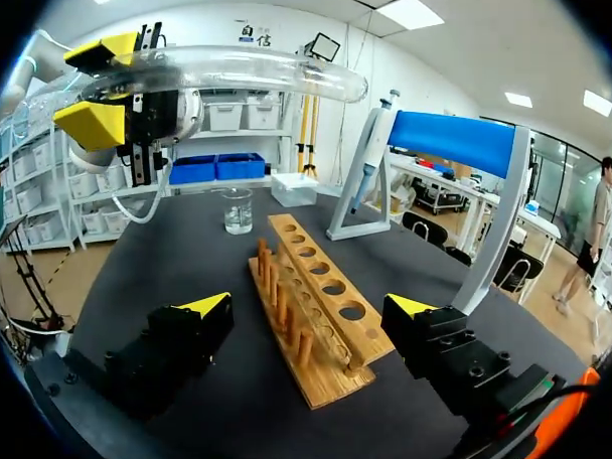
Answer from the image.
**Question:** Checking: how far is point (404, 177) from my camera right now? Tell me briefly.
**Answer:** Looks like 3065 mm.

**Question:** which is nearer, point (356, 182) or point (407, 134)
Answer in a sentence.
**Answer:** Pretty sure it's point (407, 134).

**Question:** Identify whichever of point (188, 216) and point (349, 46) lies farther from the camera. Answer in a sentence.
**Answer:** Point (349, 46) is further.

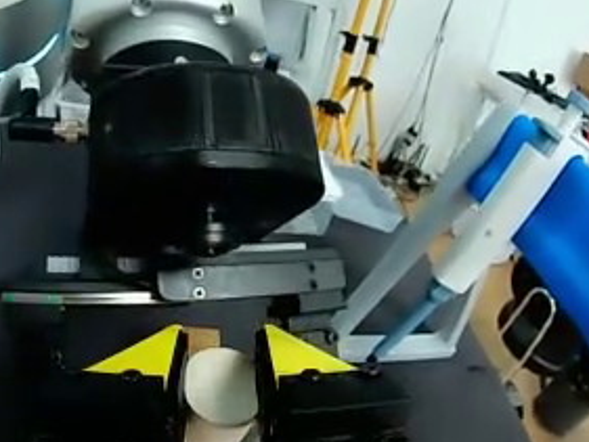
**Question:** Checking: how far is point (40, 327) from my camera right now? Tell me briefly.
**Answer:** Looks like 335 mm.

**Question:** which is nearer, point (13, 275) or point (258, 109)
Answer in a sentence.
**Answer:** Pretty sure it's point (258, 109).

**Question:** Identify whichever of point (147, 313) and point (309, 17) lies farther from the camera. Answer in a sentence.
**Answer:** Point (309, 17) is further.

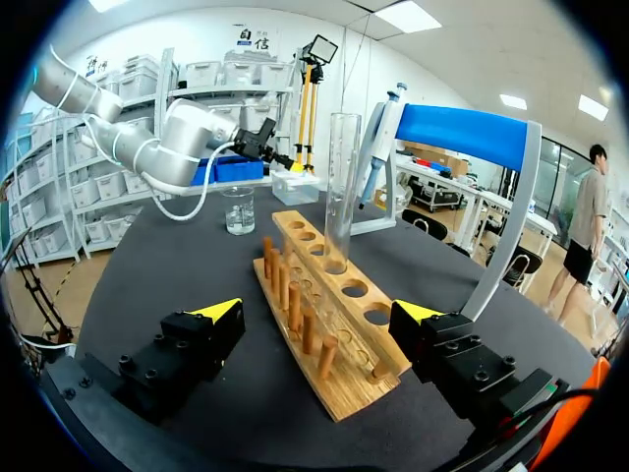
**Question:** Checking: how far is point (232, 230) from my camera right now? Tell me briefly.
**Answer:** Looks like 383 mm.

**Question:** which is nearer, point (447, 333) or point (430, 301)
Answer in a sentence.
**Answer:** Pretty sure it's point (447, 333).

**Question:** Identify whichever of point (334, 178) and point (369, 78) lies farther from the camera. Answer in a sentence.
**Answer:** Point (369, 78) is further.

